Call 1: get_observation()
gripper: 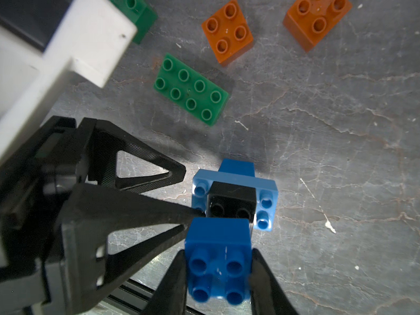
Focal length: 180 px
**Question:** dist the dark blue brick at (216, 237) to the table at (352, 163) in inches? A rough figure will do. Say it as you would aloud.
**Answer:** six inches

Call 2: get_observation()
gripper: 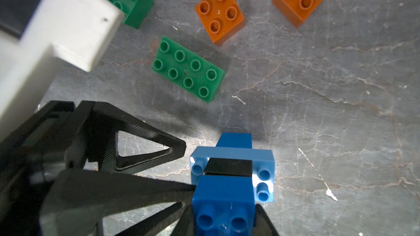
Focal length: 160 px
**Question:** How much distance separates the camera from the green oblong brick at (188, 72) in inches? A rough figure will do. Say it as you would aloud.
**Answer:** six inches

